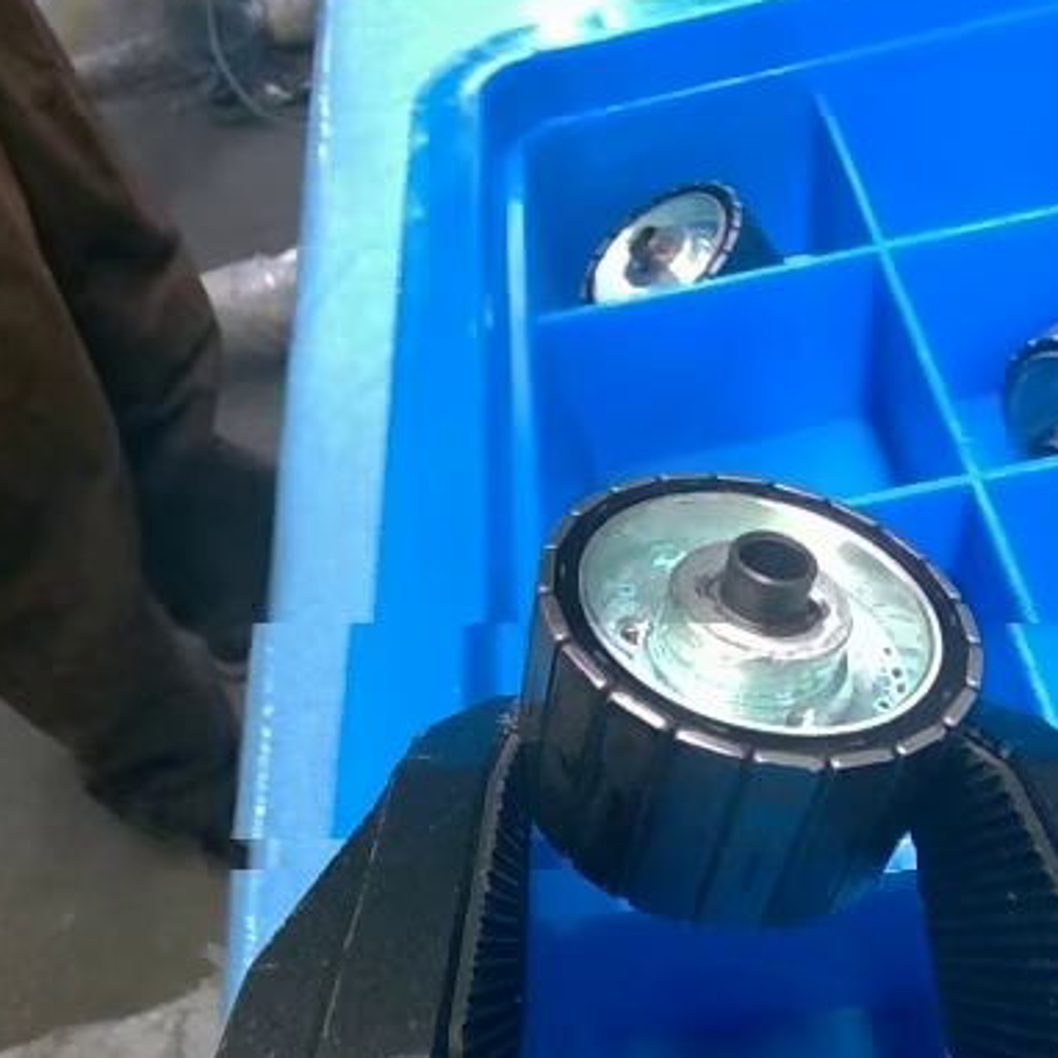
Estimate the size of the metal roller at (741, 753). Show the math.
True size ~ 3.9 cm
Edges: (718, 921), (778, 487)
Apparent size = sqrt((778 - 718)**2 + (921 - 487)**2) = 438 px
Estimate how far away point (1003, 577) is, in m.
0.133
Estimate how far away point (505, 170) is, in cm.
18.4
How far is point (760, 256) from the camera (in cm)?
18.4
